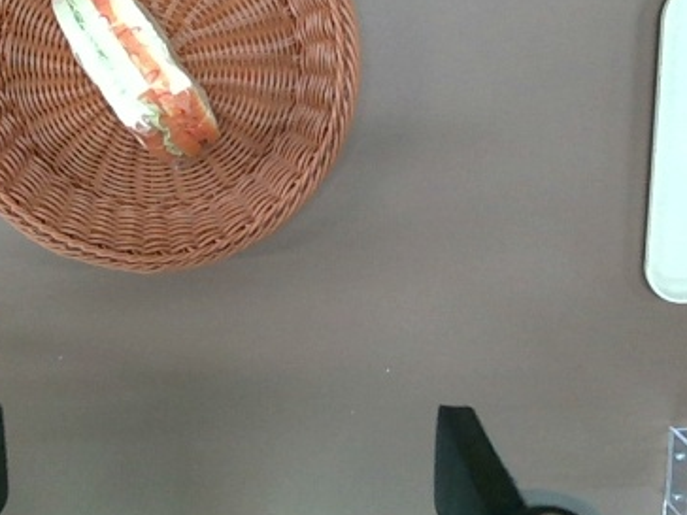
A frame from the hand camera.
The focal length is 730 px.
- Would the wide reddish-brown wicker basket near (238, 195) be on the right or left hand side of a person facing the camera head-on?
- right
- Which direction, left or right, would you tug the sandwich to get it nearer the middle of the image?
- right
- Which direction, right or left, do you sweep the sandwich to get it farther from the gripper, as the camera sees it?
- left
